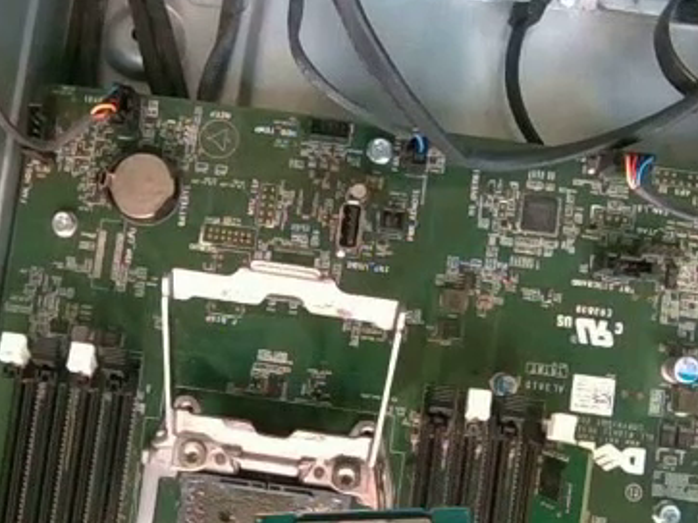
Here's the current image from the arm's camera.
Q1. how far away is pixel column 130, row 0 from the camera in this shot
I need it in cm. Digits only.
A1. 25.5

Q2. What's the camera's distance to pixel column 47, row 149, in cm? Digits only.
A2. 22.4

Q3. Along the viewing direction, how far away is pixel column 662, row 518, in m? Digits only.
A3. 0.227

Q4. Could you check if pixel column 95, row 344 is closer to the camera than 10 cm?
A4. No.

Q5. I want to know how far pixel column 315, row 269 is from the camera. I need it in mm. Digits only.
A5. 236

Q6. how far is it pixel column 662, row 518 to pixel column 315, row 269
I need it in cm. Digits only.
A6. 12.8

